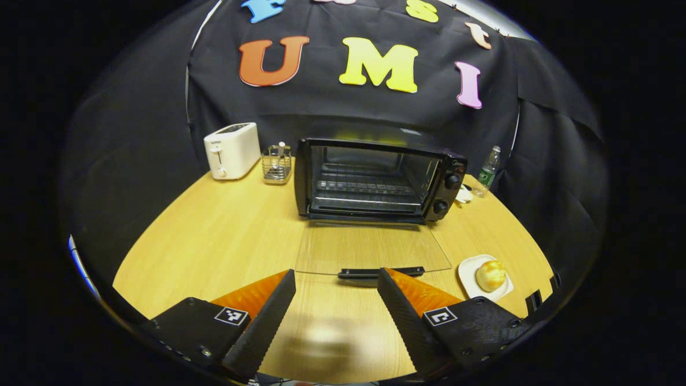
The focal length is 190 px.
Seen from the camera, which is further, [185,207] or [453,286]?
[185,207]

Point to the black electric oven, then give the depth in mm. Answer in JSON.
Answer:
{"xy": [377, 179], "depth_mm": 473}

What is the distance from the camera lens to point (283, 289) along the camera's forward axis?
0.356 ft

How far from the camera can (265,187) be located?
0.480 metres

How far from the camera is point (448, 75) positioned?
581mm

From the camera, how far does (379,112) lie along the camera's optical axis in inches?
27.58

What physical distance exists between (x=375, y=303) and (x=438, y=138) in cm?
80.4

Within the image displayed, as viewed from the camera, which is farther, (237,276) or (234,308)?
(237,276)

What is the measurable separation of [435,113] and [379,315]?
0.850m

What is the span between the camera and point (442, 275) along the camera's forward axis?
27.3 centimetres

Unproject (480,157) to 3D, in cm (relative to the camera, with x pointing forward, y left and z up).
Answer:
(77.7, -73.7, 21.6)

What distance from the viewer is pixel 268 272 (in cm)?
25.8

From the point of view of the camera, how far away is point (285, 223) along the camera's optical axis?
1.208 ft

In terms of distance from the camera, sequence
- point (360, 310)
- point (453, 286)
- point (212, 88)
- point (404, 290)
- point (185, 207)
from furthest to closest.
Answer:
point (212, 88) → point (185, 207) → point (453, 286) → point (360, 310) → point (404, 290)

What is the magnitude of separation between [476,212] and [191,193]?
0.847m

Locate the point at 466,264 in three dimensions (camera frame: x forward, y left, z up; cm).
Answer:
(28.2, -24.7, -16.0)

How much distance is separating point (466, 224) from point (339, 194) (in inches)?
13.61

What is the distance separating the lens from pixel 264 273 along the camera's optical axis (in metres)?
0.255

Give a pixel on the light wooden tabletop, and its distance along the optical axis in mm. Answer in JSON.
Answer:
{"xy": [221, 243], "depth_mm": 289}
